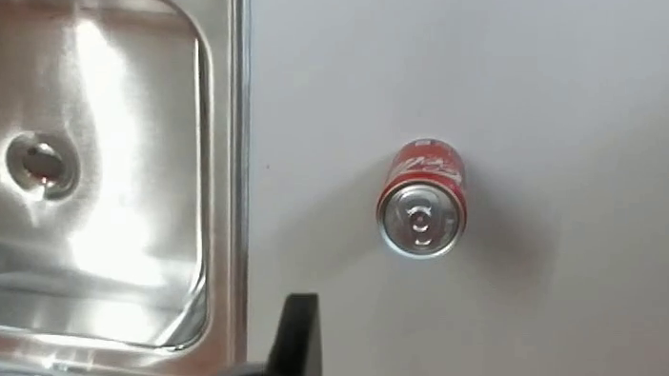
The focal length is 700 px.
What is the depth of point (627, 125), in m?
0.498
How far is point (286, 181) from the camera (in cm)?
54.6
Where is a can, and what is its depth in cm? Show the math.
Location: (422, 202)
Opposite edges: (379, 197), (464, 197)
Size in the image = 464 - 379 = 85 px
Physical size: about 5.3 cm
Depth = focal length * physical size / size in the image = 700 * 5.3 / 85 = 43.6 cm
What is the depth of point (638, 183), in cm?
51.5
